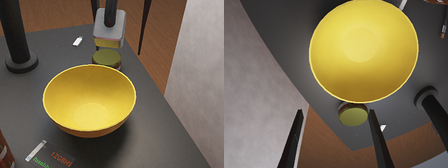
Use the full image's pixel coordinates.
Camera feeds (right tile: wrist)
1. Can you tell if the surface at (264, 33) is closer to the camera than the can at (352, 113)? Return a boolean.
true
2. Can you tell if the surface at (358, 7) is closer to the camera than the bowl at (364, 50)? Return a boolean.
true
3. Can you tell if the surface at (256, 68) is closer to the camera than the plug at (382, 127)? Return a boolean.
false
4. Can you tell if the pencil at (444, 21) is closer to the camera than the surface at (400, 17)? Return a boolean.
false
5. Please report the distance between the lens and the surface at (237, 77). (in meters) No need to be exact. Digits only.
0.47
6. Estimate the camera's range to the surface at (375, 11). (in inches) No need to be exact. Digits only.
8
